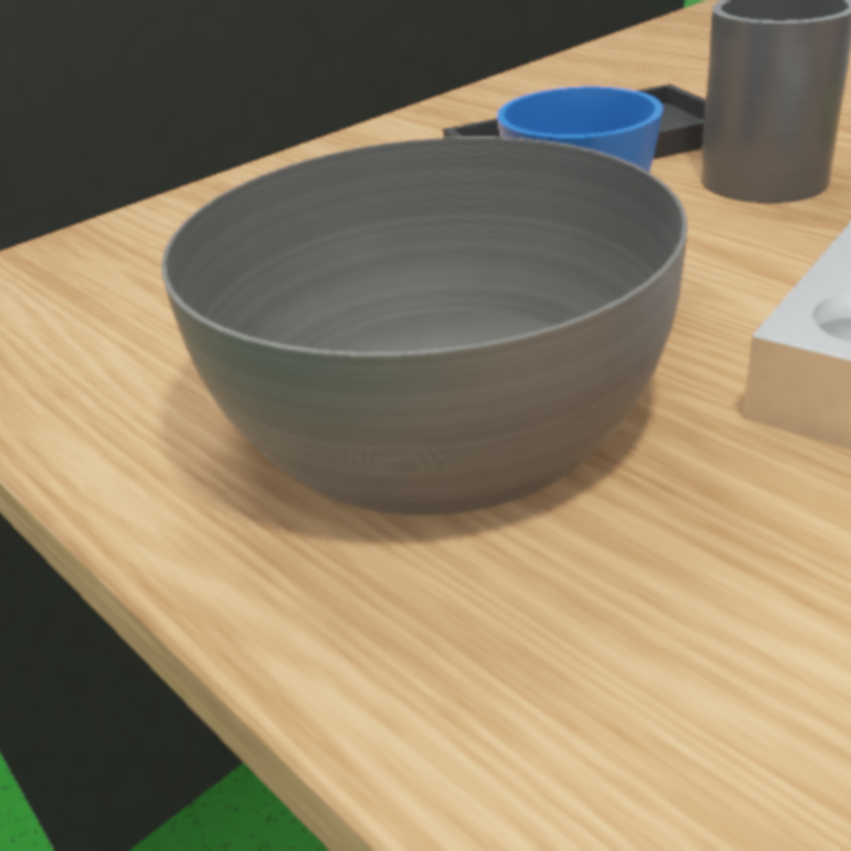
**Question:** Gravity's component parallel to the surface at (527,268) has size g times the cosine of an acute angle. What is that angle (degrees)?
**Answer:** 25°

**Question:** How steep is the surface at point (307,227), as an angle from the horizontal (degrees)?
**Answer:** 82°

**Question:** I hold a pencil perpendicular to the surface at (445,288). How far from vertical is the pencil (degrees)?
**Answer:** 59°

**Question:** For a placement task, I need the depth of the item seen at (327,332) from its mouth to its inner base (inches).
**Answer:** 2.8 inches

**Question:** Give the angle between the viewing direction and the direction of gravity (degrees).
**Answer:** 55°

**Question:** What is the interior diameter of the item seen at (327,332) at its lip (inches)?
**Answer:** 6.8 inches

